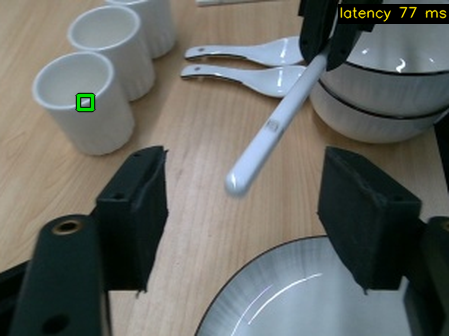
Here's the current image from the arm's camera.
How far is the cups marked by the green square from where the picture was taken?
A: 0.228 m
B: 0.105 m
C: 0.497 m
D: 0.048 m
A
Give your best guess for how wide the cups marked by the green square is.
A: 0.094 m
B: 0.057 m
B
